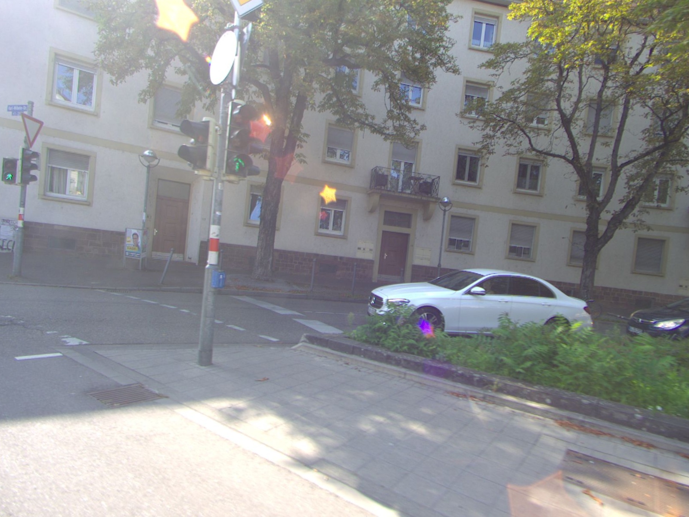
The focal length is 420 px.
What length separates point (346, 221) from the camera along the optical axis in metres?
18.9

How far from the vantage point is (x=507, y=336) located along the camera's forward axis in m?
5.34

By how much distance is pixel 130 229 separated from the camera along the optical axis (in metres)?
15.8

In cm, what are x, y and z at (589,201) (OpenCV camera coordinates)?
(979, -219, 1672)

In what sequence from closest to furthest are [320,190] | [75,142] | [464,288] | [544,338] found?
[544,338] → [464,288] → [75,142] → [320,190]

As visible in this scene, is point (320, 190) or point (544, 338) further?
point (320, 190)

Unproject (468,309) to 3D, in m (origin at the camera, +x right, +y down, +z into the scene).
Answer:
(2.41, 0.94, 8.14)

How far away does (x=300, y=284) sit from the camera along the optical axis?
15.1 m

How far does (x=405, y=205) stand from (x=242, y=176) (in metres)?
15.0

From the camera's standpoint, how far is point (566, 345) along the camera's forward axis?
16.4 feet

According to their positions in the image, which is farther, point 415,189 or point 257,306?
point 415,189

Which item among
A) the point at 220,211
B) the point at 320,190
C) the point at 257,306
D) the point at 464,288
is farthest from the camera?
the point at 320,190

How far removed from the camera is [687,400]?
14.0 feet

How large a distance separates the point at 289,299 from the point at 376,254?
765 centimetres

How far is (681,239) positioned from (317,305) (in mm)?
18356

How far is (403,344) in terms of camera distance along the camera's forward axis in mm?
5818

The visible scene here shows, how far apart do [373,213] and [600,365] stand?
15.1 m

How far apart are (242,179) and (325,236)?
43.7 feet

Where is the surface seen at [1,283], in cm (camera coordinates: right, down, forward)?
(-780, 56, 994)

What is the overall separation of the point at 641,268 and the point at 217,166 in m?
21.5

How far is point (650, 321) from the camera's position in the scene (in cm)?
971

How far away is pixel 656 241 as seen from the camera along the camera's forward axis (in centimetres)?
1960
